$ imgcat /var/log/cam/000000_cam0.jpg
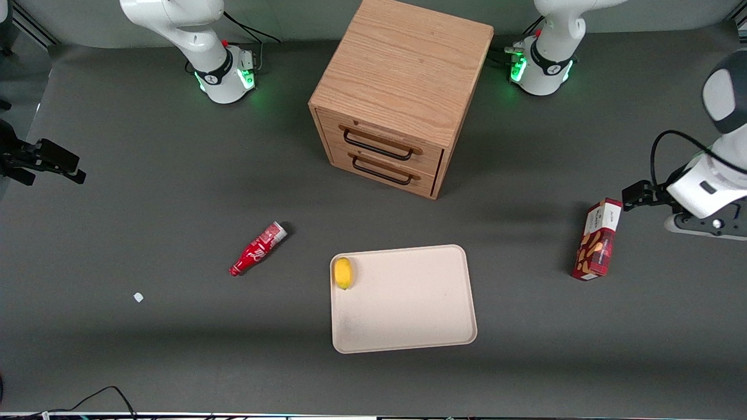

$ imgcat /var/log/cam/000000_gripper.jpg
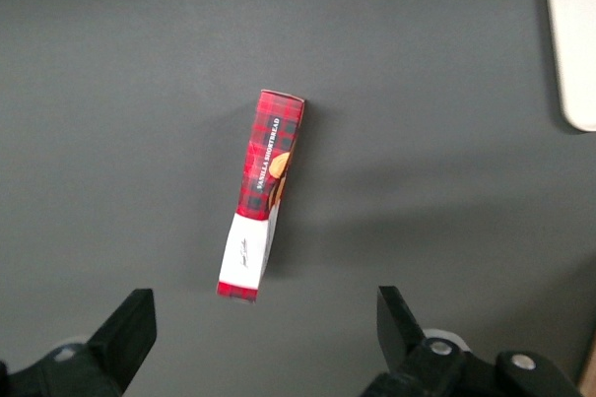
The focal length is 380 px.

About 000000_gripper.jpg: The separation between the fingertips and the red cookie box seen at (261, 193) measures 0.189 metres.
